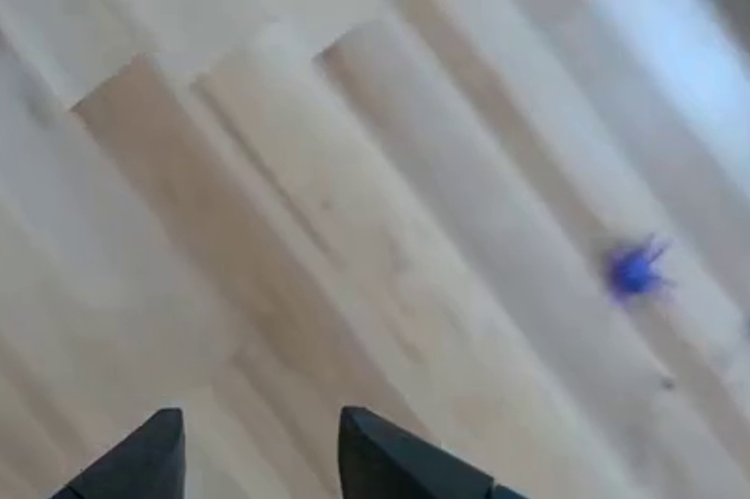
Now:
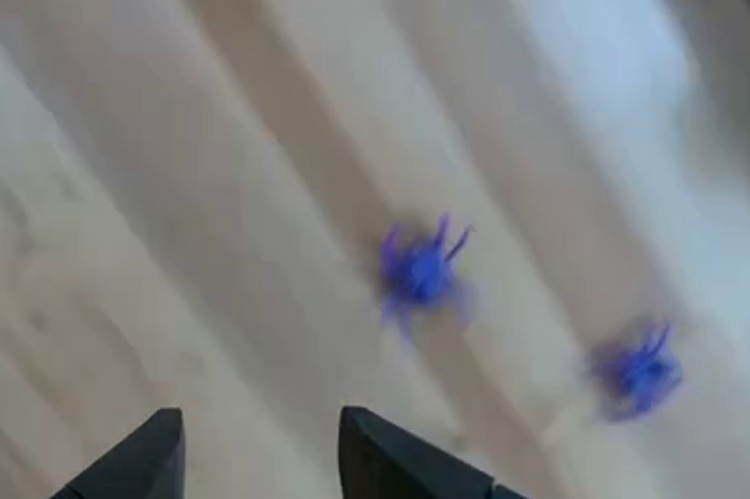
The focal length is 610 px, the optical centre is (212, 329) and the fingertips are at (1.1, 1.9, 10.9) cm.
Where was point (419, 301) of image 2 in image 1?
[634, 291]
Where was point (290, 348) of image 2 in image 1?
[555, 326]
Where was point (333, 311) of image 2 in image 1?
[579, 300]
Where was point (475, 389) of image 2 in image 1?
[676, 348]
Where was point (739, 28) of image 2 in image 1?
out of view
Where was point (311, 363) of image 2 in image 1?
[568, 335]
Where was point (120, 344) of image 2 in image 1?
[454, 324]
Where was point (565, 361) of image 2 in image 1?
[734, 326]
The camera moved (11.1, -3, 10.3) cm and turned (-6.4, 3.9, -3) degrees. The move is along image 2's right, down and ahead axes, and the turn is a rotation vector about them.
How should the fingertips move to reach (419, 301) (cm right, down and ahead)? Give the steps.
Match in image 1: (634, 291)
Lens distortion: small
With the camera's turn undone = (634, 291) rotated by (6.4, -3.9, 3) degrees = (583, 246)
Shift in x = 583 − 419 = 164 px
Pixels from centre = 583 − 212 = 371 px
Depth = (focal length × move right − pixels from centre × move ahead) ÷ shift = (610 × 11.1 − 371 × 10.3) ÷ 164 = (6771 − 3821.3) ÷ 164 = 2949.7 ÷ 164 = 18.0 cm
Right of the camera = (x − centre x) × depth ÷ focal length = (419 − 212) × 18.0 ÷ 610 = 6.1 cm
Down from the camera = (y − centre y) × depth ÷ focal length = (301 − 329) × 18.0 ÷ 610 = -0.8 cm
Offset = (right, down, depth) − fingertips = (6.1, -0.8, 18.0) − (1.1, 1.9, 10.9) = (5.0, -2.7, 7.1) cm
Between the fingers? no
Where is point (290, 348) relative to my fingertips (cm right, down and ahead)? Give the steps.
Match in image 1: (555, 326)
Lens distortion: small
With the camera's turn undone = (555, 326) rotated by (6.4, -3.9, 3) degrees = (505, 275)
Shift in x = 505 − 290 = 215 px
Pixels from centre = 505 − 212 = 293 px
Depth = (focal length × move right − pixels from centre × move ahead) ÷ shift = (610 × 11.1 − 293 × 10.3) ÷ 215 = (6771 − 3017.9) ÷ 215 = 3753.1 ÷ 215 = 17.5 cm
Right of the camera = (x − centre x) × depth ÷ focal length = (290 − 212) × 17.5 ÷ 610 = 2.2 cm
Down from the camera = (y − centre y) × depth ÷ focal length = (348 − 329) × 17.5 ÷ 610 = 0.5 cm
Offset = (right, down, depth) − fingertips = (2.2, 0.5, 17.5) − (1.1, 1.9, 10.9) = (1.1, -1.4, 6.6) cm
Between the fingers? no
